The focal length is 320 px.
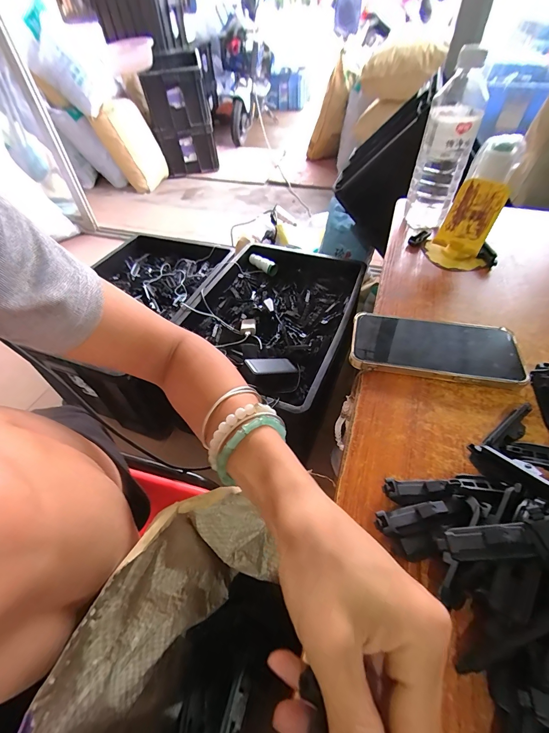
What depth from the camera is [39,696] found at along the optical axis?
17.2 centimetres

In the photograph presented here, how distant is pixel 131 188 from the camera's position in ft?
7.593

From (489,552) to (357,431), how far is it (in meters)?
0.128

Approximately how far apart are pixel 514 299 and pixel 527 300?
15 mm

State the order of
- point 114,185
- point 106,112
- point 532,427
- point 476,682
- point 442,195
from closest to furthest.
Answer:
point 476,682
point 532,427
point 442,195
point 106,112
point 114,185

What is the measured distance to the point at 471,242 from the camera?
430 millimetres

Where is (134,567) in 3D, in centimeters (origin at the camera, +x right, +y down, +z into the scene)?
(-9.8, 14.1, 22.3)

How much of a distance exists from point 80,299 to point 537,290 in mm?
525

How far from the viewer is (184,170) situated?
8.014 ft

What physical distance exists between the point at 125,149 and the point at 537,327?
2.560 meters

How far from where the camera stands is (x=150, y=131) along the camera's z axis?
2271 mm

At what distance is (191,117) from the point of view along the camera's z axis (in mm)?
2217

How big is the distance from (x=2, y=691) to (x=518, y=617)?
267 mm

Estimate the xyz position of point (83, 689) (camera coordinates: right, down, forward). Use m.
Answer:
(-0.124, 0.210, 0.207)

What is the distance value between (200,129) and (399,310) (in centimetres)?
255.9

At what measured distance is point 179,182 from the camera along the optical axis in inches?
95.67

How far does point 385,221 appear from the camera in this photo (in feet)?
2.606

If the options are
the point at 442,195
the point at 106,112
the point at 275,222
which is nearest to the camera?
the point at 442,195

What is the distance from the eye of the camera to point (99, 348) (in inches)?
9.87

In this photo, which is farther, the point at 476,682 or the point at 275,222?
the point at 275,222

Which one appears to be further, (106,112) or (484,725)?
(106,112)

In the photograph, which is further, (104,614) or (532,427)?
(532,427)

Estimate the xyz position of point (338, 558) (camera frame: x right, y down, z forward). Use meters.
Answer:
(0.028, 0.083, 0.139)
